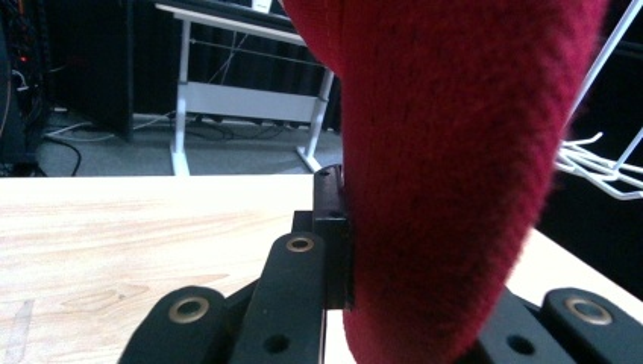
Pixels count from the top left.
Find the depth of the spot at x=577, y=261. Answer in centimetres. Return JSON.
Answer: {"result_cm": 54.6}
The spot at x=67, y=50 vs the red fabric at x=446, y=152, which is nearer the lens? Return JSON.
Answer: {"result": "red fabric at x=446, y=152"}
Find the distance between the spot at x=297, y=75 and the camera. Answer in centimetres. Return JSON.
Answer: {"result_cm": 192.7}
